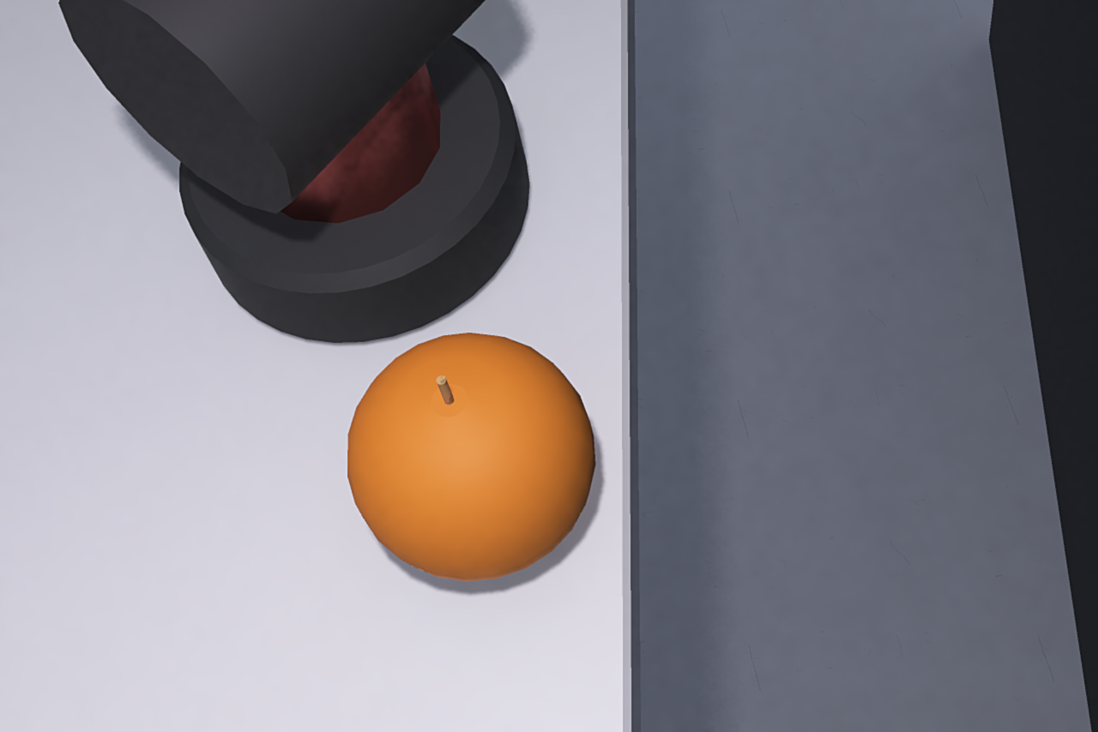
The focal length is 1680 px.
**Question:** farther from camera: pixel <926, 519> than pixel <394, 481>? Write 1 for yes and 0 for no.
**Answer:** 1

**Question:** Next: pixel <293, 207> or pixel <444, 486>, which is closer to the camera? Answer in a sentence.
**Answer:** The nearer one is pixel <444, 486>.

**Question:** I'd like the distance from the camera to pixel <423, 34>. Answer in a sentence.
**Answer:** It's 43.3cm away.

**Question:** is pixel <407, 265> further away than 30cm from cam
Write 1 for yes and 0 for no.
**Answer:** 1

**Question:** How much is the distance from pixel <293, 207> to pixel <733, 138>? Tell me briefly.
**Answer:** roughly 120.2cm

